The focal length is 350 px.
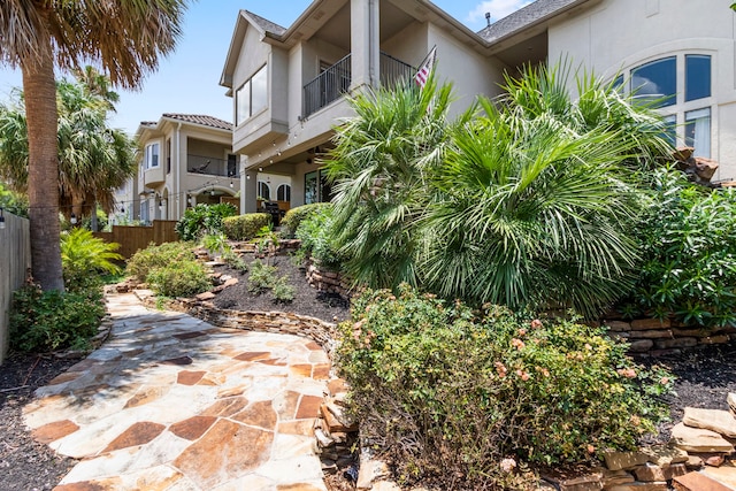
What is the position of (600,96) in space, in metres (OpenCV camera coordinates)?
(2.72, -1.75, 4.09)

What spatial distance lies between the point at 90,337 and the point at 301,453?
15.1 feet

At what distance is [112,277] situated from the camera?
13.1 meters

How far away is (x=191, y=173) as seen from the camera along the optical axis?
733 inches

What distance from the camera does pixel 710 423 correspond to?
2463mm

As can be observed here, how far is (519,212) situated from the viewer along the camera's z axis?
341 cm

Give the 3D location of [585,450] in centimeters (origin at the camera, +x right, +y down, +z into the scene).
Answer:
(133, 125, 214)

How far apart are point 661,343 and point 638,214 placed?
4.47 feet

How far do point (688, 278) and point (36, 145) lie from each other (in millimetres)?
9038

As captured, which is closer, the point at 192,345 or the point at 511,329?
the point at 511,329

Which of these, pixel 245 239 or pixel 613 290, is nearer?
pixel 613 290

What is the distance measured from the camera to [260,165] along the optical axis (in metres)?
13.6

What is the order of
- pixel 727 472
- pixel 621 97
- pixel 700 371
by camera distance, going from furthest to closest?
pixel 621 97 > pixel 700 371 > pixel 727 472

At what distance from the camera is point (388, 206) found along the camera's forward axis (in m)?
4.84

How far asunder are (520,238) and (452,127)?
207 cm

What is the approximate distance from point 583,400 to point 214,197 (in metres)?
21.4

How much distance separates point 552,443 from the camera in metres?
2.05

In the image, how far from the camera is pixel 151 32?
6016mm

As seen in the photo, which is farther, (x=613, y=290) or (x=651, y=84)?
(x=651, y=84)

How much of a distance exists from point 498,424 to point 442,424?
0.38m

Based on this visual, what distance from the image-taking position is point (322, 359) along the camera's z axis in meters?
5.12

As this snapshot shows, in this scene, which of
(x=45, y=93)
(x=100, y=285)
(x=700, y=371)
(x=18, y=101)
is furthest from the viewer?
(x=18, y=101)

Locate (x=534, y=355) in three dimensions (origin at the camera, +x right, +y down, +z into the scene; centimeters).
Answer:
(105, 70, 221)
